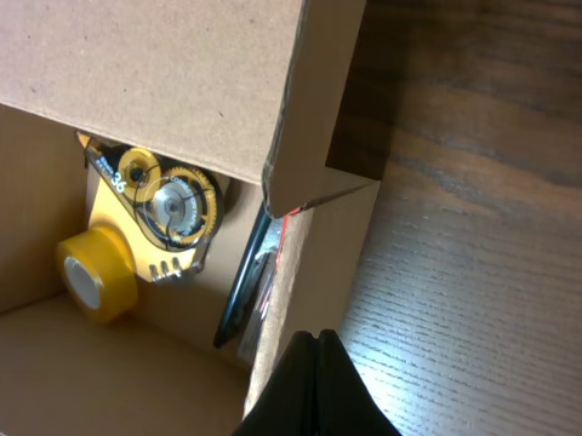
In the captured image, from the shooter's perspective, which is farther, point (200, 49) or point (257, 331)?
point (257, 331)

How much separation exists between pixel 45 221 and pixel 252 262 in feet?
0.451

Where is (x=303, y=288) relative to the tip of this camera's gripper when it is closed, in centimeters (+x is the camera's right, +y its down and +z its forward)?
(0.0, -1.3, 2.2)

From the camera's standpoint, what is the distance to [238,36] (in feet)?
0.318

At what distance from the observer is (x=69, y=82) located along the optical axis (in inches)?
4.89

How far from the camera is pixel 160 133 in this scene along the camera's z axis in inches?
4.45

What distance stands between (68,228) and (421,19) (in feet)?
0.794

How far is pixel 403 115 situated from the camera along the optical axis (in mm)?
181

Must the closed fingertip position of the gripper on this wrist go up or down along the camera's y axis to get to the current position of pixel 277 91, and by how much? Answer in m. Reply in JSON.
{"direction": "up", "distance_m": 0.065}

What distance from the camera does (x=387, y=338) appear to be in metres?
0.201

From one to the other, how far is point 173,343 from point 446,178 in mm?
191

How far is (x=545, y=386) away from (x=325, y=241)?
136 mm

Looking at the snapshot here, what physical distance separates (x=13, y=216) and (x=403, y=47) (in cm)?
22.8

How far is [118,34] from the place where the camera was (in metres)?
0.113

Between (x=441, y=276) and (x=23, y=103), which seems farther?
(x=441, y=276)

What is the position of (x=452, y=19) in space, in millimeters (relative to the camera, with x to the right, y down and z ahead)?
(71, -87, 167)

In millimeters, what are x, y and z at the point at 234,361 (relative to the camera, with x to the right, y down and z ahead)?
(-34, 86, 238)

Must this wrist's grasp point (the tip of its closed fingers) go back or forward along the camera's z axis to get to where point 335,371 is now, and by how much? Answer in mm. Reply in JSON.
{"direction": "back", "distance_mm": 22}

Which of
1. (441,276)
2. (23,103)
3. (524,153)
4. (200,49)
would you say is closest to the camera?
(200,49)

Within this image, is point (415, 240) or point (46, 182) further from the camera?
point (46, 182)

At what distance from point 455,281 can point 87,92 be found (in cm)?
16.7

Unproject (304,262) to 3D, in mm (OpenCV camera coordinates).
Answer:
(4, 12, 110)

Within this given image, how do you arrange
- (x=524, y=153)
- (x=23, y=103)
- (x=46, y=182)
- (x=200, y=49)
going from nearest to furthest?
(x=200, y=49), (x=23, y=103), (x=524, y=153), (x=46, y=182)

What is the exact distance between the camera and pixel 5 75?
13.5 cm

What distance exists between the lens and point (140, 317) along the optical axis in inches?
10.39

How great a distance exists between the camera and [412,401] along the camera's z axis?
20.1cm

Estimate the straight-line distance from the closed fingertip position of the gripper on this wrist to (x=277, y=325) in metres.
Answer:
0.017
